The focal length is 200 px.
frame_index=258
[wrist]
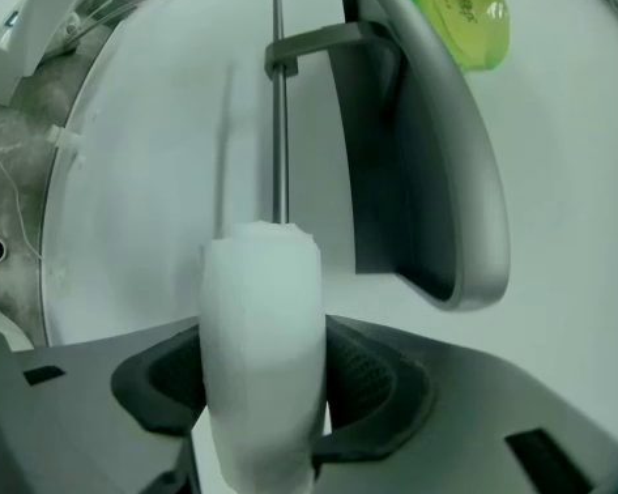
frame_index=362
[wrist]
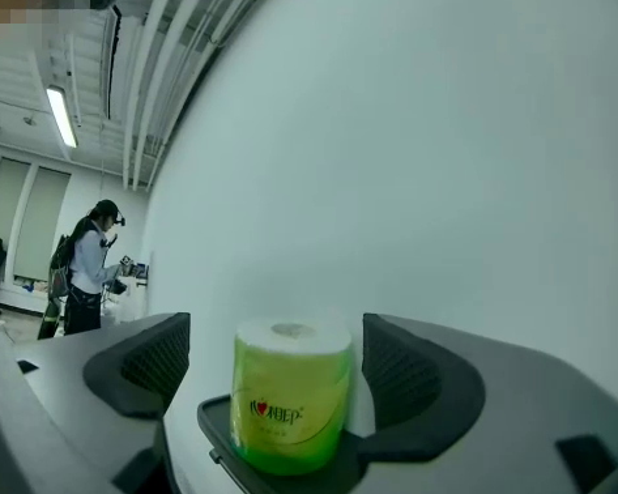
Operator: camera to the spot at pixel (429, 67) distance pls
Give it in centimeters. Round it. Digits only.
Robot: 13
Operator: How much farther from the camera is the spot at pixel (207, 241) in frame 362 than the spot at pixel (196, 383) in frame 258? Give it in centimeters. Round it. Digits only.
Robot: 35
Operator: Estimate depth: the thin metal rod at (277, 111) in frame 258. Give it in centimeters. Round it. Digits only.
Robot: 9
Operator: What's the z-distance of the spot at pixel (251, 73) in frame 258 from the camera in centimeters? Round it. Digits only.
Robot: 18
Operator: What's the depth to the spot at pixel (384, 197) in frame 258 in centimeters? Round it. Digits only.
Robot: 16
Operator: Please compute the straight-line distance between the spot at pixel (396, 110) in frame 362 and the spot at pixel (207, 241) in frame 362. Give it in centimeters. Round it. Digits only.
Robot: 43
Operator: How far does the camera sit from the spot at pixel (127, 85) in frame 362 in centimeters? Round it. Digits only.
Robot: 98
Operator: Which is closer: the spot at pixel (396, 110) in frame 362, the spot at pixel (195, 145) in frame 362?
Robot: spot at pixel (396, 110) in frame 362
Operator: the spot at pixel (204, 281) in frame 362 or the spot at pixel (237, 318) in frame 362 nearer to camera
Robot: spot at pixel (237, 318) in frame 362
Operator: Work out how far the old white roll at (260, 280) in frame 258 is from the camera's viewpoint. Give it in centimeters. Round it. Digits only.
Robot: 7
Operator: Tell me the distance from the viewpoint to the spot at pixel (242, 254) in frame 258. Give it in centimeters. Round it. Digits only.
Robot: 7
